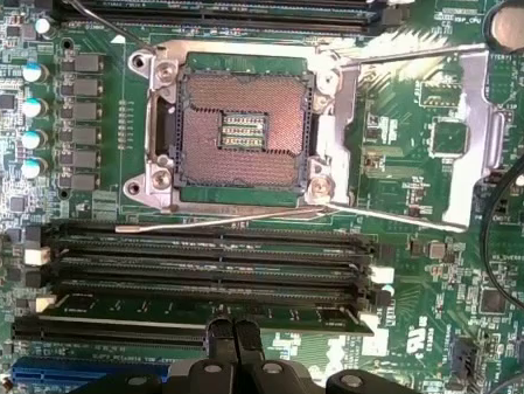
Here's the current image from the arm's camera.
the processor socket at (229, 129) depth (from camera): 8.0 inches
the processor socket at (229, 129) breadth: 2.2 inches
